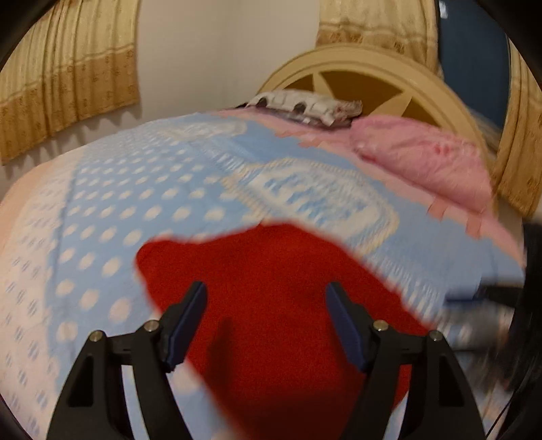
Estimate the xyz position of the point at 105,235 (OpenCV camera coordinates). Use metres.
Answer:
(-0.271, 0.008, 0.276)

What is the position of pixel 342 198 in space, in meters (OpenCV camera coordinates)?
(0.163, -0.067, 0.409)

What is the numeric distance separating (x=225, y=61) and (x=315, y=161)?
1.927 meters

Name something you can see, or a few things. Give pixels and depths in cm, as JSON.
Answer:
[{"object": "pink pillow", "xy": [423, 162], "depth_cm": 47.1}, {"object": "patterned pillow", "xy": [305, 105], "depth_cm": 87.9}, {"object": "cream headboard", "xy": [373, 74], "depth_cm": 76.4}]

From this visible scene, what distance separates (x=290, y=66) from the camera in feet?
3.723

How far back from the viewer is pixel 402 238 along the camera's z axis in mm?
317

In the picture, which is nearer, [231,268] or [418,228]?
[231,268]

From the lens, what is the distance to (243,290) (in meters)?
0.180

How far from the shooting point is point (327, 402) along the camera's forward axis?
101 millimetres

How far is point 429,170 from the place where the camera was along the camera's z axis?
46.1 cm

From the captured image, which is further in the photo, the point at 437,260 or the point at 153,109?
the point at 153,109

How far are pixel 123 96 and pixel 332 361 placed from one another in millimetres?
2066

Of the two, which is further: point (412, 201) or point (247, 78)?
point (247, 78)

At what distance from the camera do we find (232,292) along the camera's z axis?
0.179m

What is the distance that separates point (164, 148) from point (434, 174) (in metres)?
0.845

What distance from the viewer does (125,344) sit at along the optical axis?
0.061m

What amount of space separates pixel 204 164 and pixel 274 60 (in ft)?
4.669

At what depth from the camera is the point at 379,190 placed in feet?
1.522
